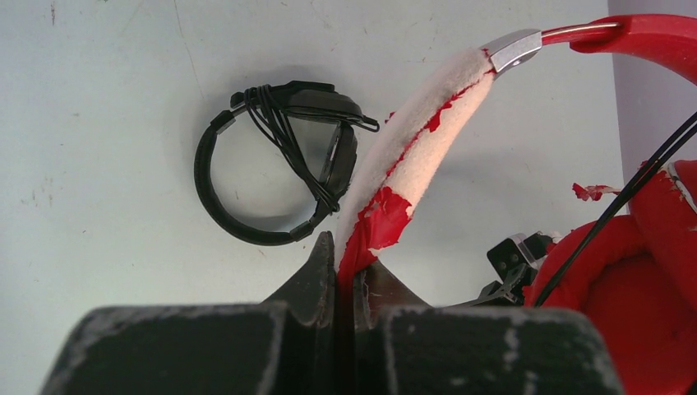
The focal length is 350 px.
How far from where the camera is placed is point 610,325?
0.479 feet

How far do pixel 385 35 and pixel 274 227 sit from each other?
287 millimetres

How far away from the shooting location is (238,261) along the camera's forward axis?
402 millimetres

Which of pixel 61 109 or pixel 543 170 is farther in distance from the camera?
pixel 543 170

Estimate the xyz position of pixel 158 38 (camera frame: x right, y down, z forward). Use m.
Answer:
(-0.208, -0.174, 0.379)

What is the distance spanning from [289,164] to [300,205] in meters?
0.051

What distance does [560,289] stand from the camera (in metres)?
0.162

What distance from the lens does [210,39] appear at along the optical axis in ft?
1.297

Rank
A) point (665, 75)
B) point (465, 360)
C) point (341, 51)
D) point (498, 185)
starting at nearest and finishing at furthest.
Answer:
point (465, 360), point (341, 51), point (498, 185), point (665, 75)

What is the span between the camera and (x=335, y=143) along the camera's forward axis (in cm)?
37.0

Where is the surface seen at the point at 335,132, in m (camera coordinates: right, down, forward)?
(-0.016, -0.074, 0.396)

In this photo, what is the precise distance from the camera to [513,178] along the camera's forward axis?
20.66 inches

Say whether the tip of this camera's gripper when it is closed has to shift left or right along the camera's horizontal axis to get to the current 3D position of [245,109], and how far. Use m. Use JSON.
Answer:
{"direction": "left", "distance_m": 0.111}

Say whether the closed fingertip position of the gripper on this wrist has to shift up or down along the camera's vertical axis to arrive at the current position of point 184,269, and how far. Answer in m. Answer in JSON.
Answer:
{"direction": "down", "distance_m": 0.059}

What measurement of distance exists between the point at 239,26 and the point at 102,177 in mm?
222

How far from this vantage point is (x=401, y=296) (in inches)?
3.24

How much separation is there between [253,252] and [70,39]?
0.287 meters

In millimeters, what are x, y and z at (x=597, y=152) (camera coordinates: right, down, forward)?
(410, -77, 581)

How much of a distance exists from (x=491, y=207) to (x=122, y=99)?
48.2 centimetres

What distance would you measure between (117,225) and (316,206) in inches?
8.21

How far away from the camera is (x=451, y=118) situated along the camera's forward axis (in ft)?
0.290

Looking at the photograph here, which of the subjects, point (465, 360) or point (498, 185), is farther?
point (498, 185)

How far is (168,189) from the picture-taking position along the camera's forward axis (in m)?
0.380

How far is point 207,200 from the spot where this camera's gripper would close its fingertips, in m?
0.259

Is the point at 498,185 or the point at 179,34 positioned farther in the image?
the point at 498,185

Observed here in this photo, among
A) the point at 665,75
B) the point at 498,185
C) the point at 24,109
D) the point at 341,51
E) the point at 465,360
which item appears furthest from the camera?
the point at 665,75

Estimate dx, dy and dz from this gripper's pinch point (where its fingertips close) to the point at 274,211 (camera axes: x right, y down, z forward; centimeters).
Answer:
(-8.7, -0.2, 26.6)
